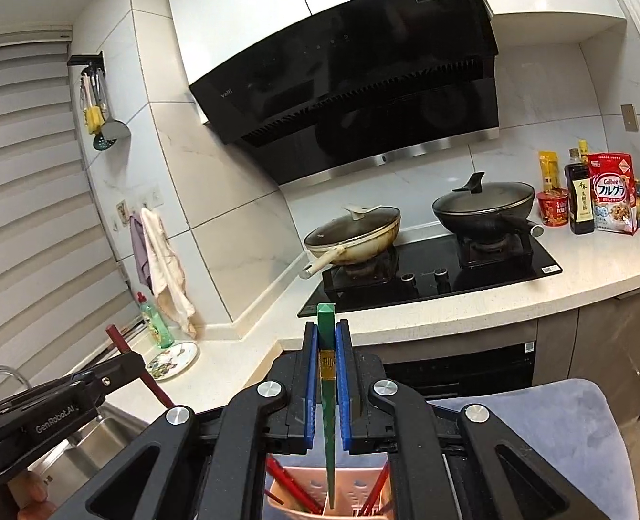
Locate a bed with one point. This image doesn't seem to have a bed in it.
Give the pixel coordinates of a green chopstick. (x=326, y=319)
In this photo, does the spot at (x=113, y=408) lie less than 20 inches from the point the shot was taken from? No.
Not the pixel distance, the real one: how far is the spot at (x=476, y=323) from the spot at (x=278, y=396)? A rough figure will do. Just about 25 inches.
